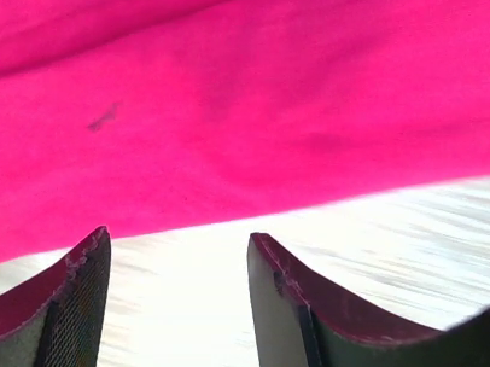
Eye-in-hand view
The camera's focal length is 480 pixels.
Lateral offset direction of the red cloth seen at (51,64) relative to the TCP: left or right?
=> left
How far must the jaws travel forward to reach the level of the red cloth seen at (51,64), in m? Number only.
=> 0.068
